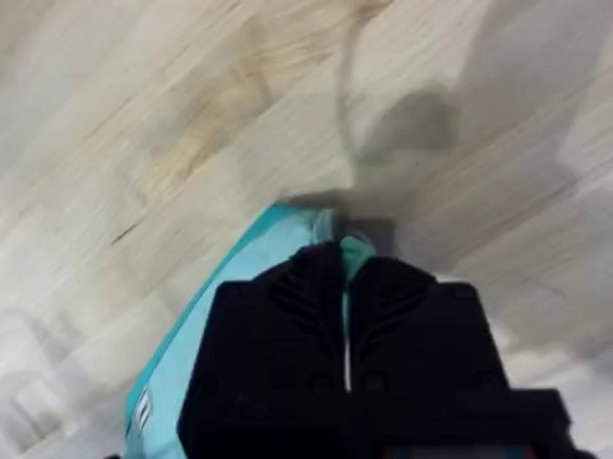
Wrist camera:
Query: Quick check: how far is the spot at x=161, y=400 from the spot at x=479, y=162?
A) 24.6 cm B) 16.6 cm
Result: A)
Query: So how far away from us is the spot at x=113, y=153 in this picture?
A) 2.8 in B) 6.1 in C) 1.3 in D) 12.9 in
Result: D)
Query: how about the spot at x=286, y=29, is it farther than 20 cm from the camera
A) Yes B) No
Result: A)
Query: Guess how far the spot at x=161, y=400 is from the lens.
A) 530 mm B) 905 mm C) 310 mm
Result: C)
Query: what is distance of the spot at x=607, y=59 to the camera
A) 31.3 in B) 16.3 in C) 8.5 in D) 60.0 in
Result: C)
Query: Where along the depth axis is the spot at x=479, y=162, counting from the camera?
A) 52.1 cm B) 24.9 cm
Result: B)
